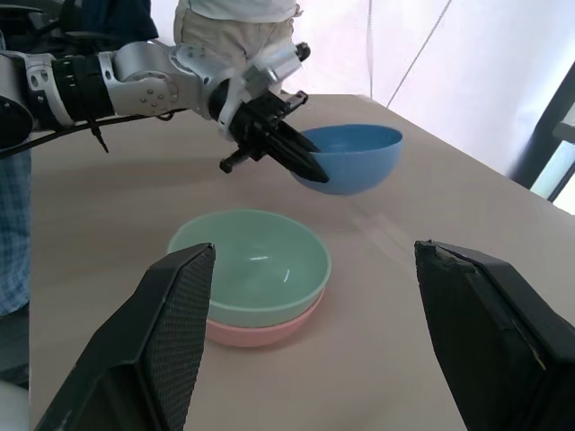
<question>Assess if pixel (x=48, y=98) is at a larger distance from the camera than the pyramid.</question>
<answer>Not in this picture.</answer>
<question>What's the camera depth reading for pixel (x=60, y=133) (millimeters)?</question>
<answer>343</answer>
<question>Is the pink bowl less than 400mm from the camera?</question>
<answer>Yes.</answer>
